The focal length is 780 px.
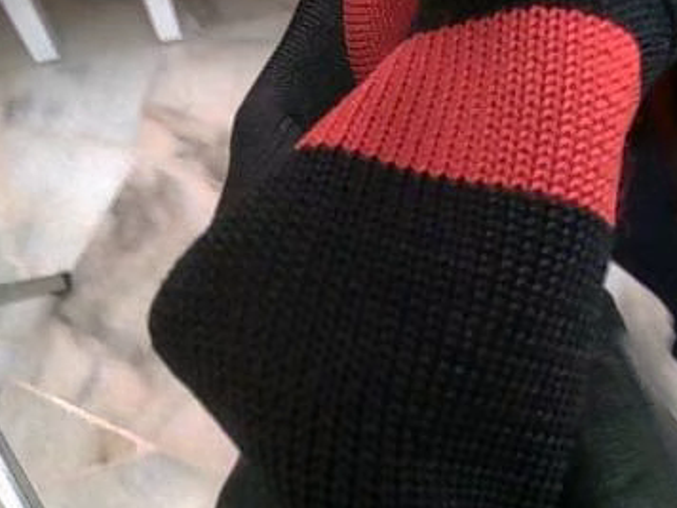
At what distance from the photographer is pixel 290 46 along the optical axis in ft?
0.39

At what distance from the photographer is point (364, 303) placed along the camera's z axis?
2.13 inches

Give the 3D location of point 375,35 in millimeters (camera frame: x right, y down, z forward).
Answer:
(5, -28, 97)

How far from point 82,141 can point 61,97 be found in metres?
0.10

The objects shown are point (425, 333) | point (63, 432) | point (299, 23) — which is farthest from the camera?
point (63, 432)

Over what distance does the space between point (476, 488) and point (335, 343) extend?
0.047 ft

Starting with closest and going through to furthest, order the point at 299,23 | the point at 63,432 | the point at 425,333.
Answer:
the point at 425,333
the point at 299,23
the point at 63,432

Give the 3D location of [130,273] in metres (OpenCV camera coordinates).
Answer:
(-0.258, 0.025, 0.971)

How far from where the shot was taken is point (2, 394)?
2.940ft

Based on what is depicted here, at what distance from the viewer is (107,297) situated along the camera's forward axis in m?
0.95

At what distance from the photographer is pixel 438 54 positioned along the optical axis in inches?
2.41

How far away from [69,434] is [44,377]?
0.269ft

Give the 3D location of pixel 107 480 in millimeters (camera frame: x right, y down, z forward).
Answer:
(-245, 241, 827)

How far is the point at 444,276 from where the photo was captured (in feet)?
0.18

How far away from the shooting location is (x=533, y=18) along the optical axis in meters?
0.06

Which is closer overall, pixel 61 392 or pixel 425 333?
pixel 425 333

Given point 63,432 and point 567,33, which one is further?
point 63,432

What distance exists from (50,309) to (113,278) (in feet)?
0.27

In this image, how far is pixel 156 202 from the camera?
3.378ft

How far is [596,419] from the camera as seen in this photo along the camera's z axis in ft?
0.20

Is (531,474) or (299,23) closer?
(531,474)

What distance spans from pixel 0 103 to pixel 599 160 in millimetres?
1240

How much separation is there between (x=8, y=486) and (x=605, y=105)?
69.3 centimetres
